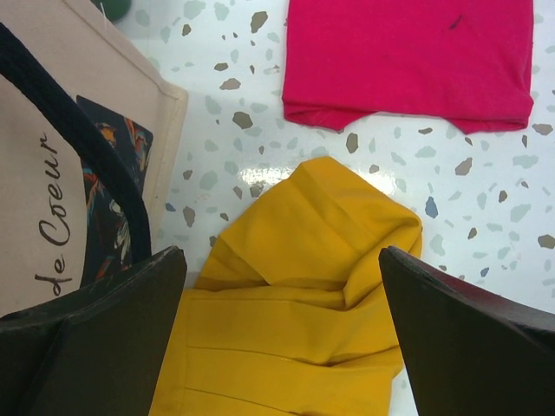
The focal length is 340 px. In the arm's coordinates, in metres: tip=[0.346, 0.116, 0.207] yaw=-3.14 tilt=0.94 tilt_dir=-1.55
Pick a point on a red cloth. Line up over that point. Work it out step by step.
Red cloth: pixel (452, 61)
Where the gripper would land: (286, 244)
Error right in the picture ≈ 0.160 m
Error up in the picture ≈ 0.177 m
Picture right, in the arm's axes = (cos(yaw), sin(yaw)) = (cos(-3.14), sin(-3.14)) = (-1.000, -0.002)
Picture up, in the arm's axes = (-sin(yaw), cos(yaw)) = (0.002, -1.000)
Move = error right × picture right + error up × picture up = 0.160 × (-1.000, -0.002) + 0.177 × (0.002, -1.000) = (-0.160, -0.177) m
New position = tip + move = (0.346, 0.116) + (-0.160, -0.177) = (0.186, -0.061) m
Distance to move = √((-0.160)² + (-0.177)²) = 0.239 m
Already lined up (within 0.02 m)? 0.239 ≥ 0.02, so no
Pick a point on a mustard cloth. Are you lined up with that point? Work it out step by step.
Mustard cloth: pixel (284, 329)
Where the gripper would land: (286, 244)
Error right in the picture ≈ -0.001 m
Error up in the picture ≈ -0.072 m
Picture right, in the arm's axes = (cos(yaw), sin(yaw)) = (cos(-3.14), sin(-3.14)) = (-1.000, -0.002)
Picture up, in the arm's axes = (-sin(yaw), cos(yaw)) = (0.002, -1.000)
Move = error right × picture right + error up × picture up = -0.001 × (-1.000, -0.002) + (-0.072) × (0.002, -1.000) = (0.001, 0.072) m
New position = tip + move = (0.346, 0.116) + (0.001, 0.072) = (0.347, 0.188) m
Distance to move = √(0.001² + 0.072²) = 0.072 m
Lined up (within 0.02 m)? 0.072 ≥ 0.02, so no
